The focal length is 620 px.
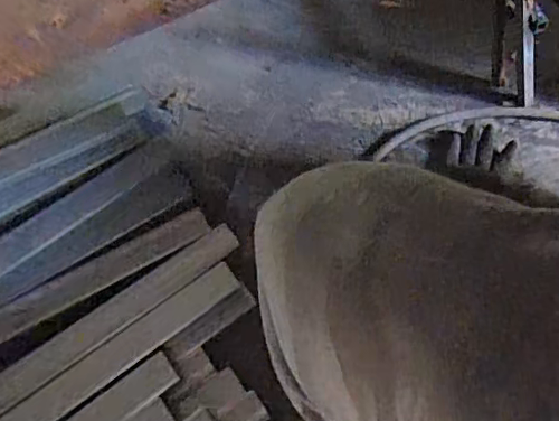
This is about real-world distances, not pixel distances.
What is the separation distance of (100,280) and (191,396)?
0.578 ft

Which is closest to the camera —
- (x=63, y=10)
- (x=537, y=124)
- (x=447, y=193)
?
(x=447, y=193)

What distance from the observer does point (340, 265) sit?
0.326 metres

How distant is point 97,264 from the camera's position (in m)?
0.808

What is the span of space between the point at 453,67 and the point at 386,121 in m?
0.149

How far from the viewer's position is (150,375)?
0.758 metres

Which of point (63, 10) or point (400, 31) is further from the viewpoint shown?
point (400, 31)

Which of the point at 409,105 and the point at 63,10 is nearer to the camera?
the point at 63,10

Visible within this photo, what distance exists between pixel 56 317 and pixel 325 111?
456 millimetres

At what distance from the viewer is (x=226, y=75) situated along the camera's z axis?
99.1 centimetres

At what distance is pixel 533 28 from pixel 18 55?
0.670 meters

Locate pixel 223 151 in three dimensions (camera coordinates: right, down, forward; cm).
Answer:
(-8.0, -8.8, 93.5)

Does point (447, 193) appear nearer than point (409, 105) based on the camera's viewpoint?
Yes

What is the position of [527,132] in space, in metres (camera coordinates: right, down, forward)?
(0.385, -0.119, 0.922)

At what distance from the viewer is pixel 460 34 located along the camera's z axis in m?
0.950

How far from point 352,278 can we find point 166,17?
0.453 meters

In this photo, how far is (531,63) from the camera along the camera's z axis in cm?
90.8

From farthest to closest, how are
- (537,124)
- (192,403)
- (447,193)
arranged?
(537,124), (192,403), (447,193)

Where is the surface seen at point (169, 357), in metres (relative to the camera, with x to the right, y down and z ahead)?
(-0.122, 0.166, 0.780)

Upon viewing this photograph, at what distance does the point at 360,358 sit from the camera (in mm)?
337

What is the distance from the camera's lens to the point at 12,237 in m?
0.798

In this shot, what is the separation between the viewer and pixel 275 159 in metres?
0.944

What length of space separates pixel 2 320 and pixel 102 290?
0.348 ft
